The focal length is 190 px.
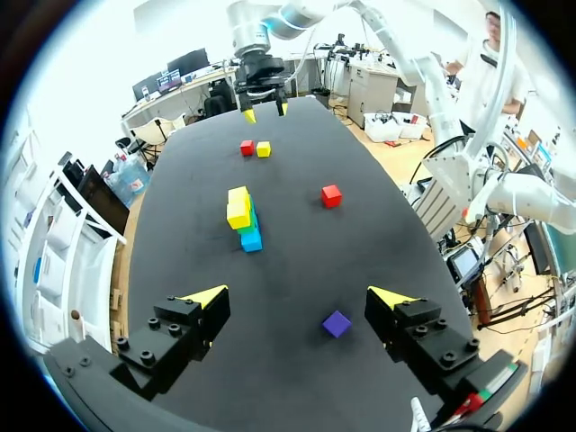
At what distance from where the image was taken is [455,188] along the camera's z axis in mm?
441

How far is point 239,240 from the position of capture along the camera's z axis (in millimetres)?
351

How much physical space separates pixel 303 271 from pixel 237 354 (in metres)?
0.182

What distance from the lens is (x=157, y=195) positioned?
0.439 meters

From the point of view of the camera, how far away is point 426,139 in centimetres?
193.3

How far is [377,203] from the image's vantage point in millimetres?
385

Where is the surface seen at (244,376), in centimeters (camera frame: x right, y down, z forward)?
(-8.2, 24.4, 21.2)

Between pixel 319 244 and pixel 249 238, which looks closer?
pixel 249 238

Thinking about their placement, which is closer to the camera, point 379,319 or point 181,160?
point 379,319

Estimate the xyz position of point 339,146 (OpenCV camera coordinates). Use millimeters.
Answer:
(123, -212, 506)

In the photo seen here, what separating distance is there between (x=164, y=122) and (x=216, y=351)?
1.960 meters

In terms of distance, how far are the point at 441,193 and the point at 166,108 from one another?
12.002 feet

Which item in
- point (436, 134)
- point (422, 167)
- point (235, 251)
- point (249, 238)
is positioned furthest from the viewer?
point (422, 167)

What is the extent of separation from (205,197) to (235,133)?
0.292 m

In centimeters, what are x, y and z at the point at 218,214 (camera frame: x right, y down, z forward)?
(-17.1, -1.2, 38.8)

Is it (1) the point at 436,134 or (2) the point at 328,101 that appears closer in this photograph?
(1) the point at 436,134

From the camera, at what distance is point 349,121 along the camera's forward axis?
2.112 m

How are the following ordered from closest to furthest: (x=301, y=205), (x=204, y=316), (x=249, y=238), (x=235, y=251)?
(x=204, y=316)
(x=249, y=238)
(x=235, y=251)
(x=301, y=205)

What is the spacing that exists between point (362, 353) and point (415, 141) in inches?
96.68

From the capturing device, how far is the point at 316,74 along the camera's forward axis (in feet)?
7.494

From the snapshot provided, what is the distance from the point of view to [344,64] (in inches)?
65.75

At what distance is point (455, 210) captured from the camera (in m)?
0.479

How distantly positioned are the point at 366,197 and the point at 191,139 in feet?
2.120
